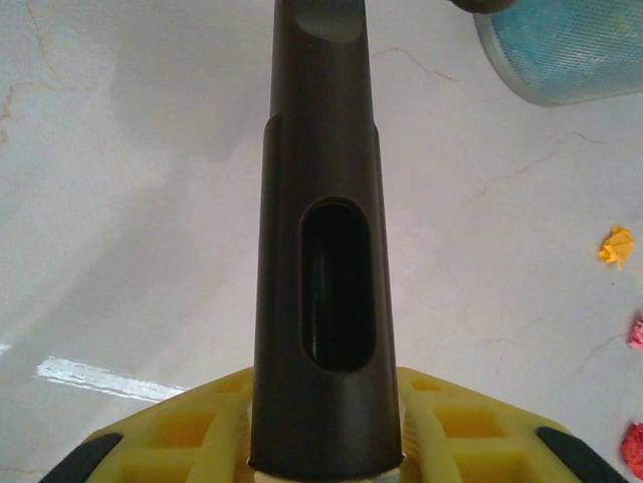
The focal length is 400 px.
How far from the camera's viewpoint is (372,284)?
0.070 metres

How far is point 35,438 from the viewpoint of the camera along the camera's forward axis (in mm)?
246

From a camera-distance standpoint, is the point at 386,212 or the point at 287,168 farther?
the point at 386,212

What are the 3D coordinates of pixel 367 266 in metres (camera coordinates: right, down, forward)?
(0.008, 0.005, 0.072)

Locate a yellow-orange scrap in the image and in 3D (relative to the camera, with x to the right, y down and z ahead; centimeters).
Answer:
[617, 246], at (34.9, 0.6, 46.2)

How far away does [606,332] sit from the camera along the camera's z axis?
486mm

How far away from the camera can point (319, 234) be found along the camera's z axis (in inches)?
3.14

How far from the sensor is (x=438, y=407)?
0.236 ft

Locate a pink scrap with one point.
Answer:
[637,330]

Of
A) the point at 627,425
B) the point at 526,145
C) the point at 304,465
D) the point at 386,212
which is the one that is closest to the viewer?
the point at 304,465

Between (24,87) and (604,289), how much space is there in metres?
0.593

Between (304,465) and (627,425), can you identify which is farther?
(627,425)

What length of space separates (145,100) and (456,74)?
10.49 inches

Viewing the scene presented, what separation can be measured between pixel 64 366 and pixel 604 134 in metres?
0.569

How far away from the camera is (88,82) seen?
24.3cm

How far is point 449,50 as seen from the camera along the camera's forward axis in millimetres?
353

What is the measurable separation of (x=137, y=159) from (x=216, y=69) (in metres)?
0.082

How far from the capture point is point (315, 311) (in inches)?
3.03

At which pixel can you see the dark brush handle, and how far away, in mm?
[322,201], 70 mm

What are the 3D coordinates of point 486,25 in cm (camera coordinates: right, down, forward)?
(14.9, -19.5, 35.5)
